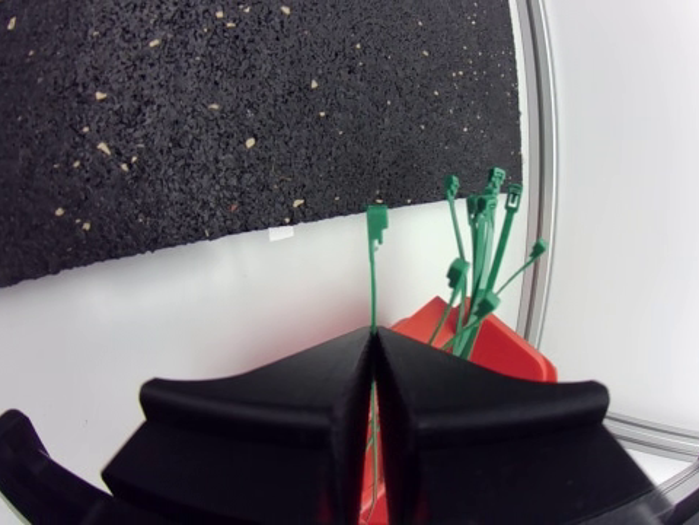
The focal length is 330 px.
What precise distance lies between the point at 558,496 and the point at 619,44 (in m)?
0.552

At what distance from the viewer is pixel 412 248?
0.802 ft

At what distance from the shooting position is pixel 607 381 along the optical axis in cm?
40.2

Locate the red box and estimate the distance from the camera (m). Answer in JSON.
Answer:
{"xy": [501, 343], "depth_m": 0.177}

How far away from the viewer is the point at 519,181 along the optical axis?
1.123 feet

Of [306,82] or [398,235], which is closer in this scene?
[306,82]

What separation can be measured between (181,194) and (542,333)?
55.0 centimetres

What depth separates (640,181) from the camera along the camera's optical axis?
319 millimetres

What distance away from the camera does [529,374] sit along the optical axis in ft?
0.552

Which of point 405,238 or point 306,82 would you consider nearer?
point 306,82

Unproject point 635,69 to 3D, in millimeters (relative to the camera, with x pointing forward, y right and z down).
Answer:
(270, 396, -269)

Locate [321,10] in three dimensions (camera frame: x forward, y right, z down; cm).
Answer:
(13.8, -1.8, -13.2)

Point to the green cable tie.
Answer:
[373,270]

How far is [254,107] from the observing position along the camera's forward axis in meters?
0.131

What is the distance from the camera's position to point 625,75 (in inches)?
11.26

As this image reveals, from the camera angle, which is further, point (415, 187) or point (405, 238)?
point (405, 238)

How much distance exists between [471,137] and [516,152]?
0.373 feet

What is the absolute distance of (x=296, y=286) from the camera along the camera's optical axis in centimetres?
18.0

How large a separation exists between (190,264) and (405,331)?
110 mm
